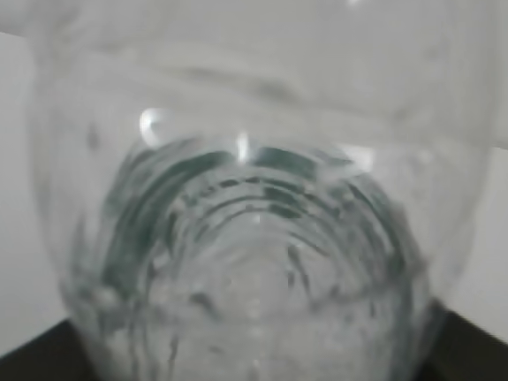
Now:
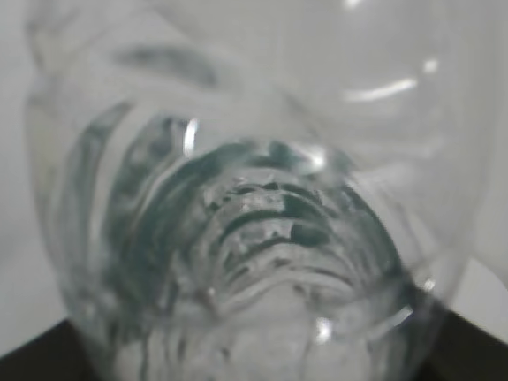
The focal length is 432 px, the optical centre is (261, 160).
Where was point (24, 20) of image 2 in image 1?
[30, 113]
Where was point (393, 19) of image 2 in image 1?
out of view
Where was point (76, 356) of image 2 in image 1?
on the gripper
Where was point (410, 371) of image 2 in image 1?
on the gripper
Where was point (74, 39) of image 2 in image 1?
[86, 107]
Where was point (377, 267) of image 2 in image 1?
on the gripper
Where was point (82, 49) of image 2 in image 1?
[98, 113]
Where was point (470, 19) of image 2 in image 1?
out of view
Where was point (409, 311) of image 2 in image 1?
on the gripper
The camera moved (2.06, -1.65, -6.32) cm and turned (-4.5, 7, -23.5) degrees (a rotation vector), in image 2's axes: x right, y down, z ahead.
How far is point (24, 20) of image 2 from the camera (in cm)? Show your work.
Same point in image 1: (30, 113)
Lens distortion: small
Corrected for the turn = (30, 113) rotated by (4.5, -7, 23.5) degrees = (3, -34)
Shift in y = -34 - 20 = -54 px
Pixels from centre = -34 - 160 = -194 px
Depth = (focal length * move down - pixels from centre * move ahead) / shift = (432 * (-1.65) - (-194) * (-6.32)) / (-54) = (-712.8 - 1226.08) / (-54) = -1938.88 / (-54) = 35.9 cm
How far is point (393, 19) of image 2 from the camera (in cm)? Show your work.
Same point in image 1: out of view, so can't triangulate
Depth by eye ~ 35.6 cm
